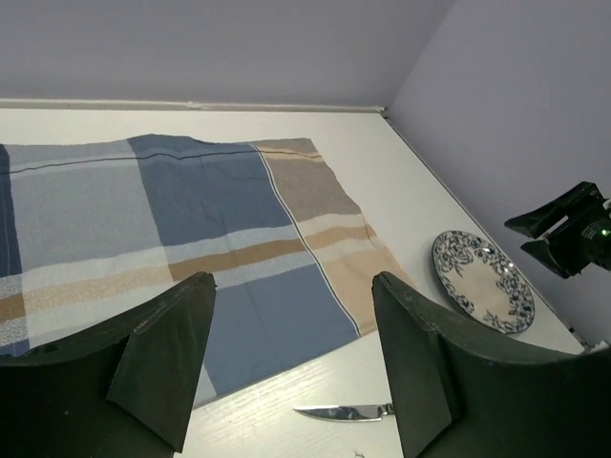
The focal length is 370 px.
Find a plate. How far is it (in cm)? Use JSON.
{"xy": [483, 282], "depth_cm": 68.5}
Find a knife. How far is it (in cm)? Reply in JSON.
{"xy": [343, 412], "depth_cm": 44.2}
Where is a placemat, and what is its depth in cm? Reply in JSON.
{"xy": [192, 210], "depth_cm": 53.8}
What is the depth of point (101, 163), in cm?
52.7
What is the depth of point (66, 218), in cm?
45.9
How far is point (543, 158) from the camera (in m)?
0.742
